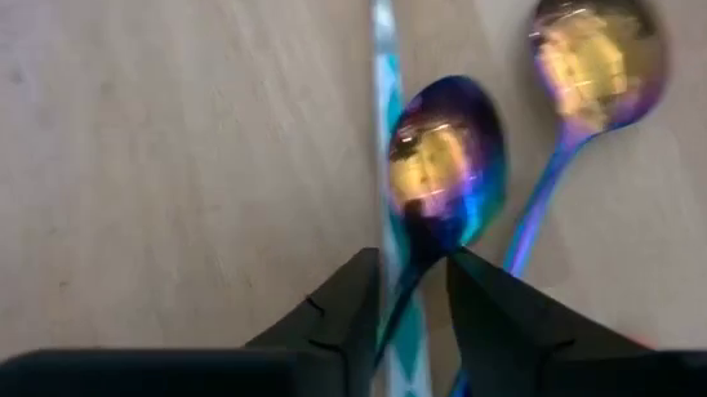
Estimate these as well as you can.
the teal handle at column 382, row 87 depth estimate (centimetres) ... 11.7
depth of the iridescent spoon at column 444, row 163 (centimetres) ... 9.6
distance from camera to the spot at pixel column 476, row 145 (centimetres) ... 9.8
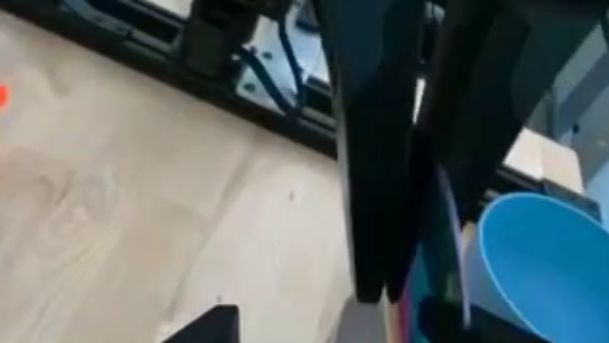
the blue cup at column 567, row 288 depth estimate (centimetres) ... 46.9
depth of the spot at pixel column 563, row 118 (centimetres) ... 249.7
distance from camera to the spot at pixel column 482, row 112 (centimetres) ... 9.8
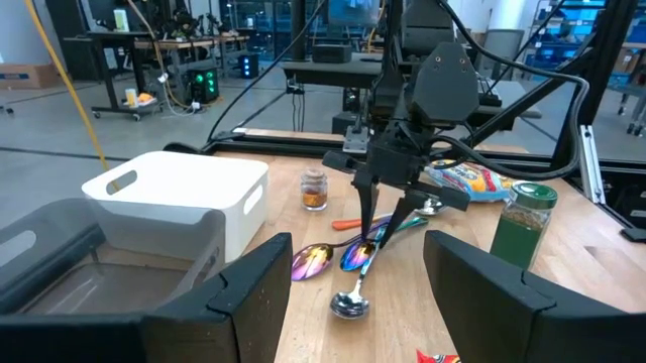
the spot at pixel column 100, row 133 depth estimate (centimetres) ... 340.8
depth of the small jar at column 315, row 189 (centimetres) ... 49.1
distance from camera to the spot at pixel column 182, row 269 (centimetres) ... 37.3
